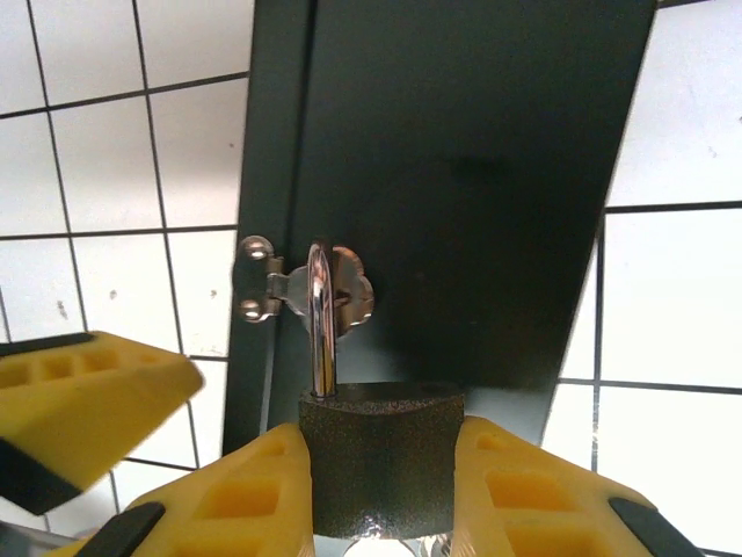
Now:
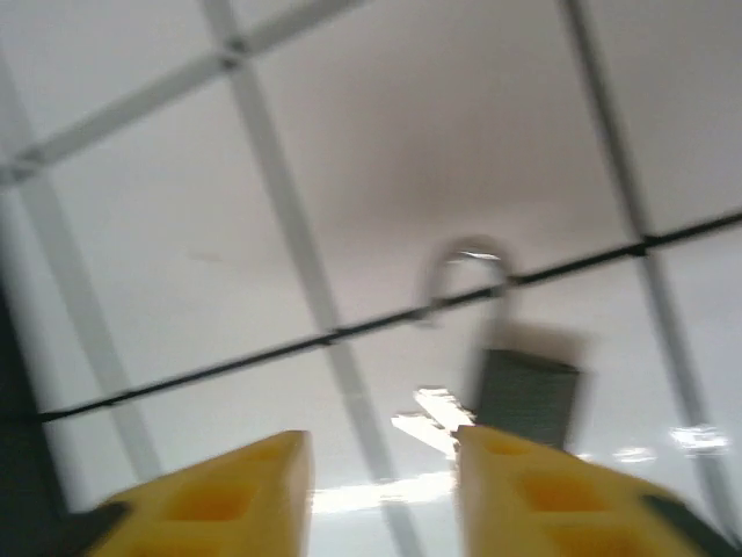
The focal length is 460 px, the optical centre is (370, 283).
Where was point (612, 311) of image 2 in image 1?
out of view
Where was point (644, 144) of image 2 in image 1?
out of view
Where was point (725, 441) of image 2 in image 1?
out of view
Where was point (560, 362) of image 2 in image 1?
out of view
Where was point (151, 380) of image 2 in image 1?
[636, 201]
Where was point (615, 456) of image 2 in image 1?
out of view
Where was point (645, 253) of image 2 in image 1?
out of view
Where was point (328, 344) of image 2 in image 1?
out of view
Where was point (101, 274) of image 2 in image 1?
[630, 111]
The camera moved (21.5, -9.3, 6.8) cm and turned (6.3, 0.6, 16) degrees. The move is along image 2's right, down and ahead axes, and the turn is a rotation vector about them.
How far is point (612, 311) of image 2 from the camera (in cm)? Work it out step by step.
Match in image 1: out of view, so can't triangulate
Estimated depth ≈ 13.5 cm
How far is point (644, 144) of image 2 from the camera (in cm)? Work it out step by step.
Match in image 1: out of view, so can't triangulate
Estimated depth ≈ 12.6 cm
